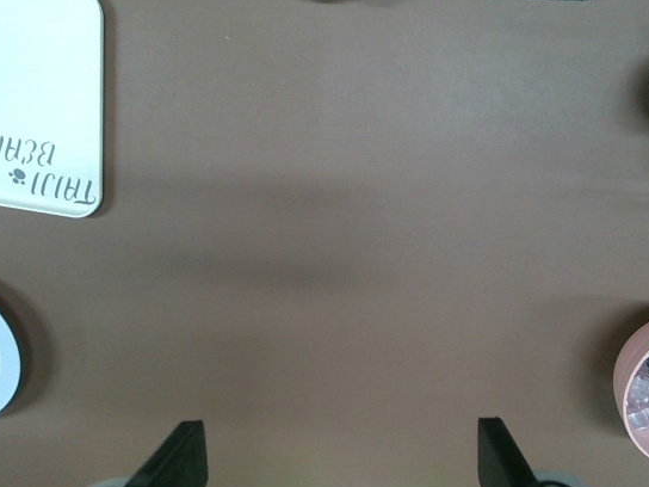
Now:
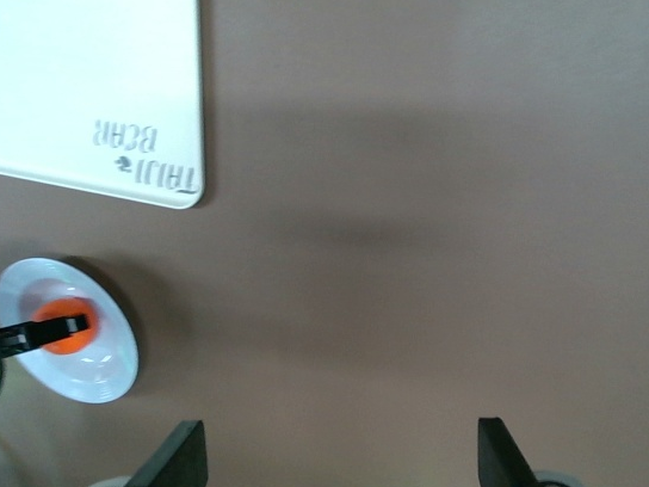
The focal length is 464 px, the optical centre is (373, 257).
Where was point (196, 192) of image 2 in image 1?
[93, 203]
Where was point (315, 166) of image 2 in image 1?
[206, 179]
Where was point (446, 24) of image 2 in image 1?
[311, 71]
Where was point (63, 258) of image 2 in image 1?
out of view
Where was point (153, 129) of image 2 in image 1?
[51, 144]
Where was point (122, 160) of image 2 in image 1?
[16, 173]
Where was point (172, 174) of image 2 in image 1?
[69, 186]
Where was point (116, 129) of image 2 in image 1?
[11, 143]
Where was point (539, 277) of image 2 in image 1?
[391, 267]
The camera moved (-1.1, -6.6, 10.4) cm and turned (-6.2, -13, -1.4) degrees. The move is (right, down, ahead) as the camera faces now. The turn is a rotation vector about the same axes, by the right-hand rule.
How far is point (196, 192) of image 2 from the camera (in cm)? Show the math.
Match in image 1: (93, 203)
Lens distortion: small
Corrected for the turn = (93, 203) rotated by (6.2, 13, 1.4) degrees = (220, 154)
Parallax in y = 154 - 192 = -38 px
Pixels from centre = 154 - 257 = -103 px
Depth = (focal length * move down - pixels from centre * move ahead) / parallax = (464 * (-6.6) - (-103) * 10.4) / (-38) = (-3062.4 - (-1071.2)) / (-38) = -1991.2 / (-38) = 52.4 cm
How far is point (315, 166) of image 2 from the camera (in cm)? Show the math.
Match in image 1: (206, 179)
Lens distortion: small
Corrected for the turn = (206, 179) rotated by (6.2, 13, 1.4) degrees = (318, 129)
Parallax in y = 129 - 166 = -37 px
Pixels from centre = 129 - 257 = -128 px
Depth = (focal length * move down - pixels from centre * move ahead) / parallax = (464 * (-6.6) - (-128) * 10.4) / (-37) = (-3062.4 - (-1331.2)) / (-37) = -1731.2 / (-37) = 46.8 cm
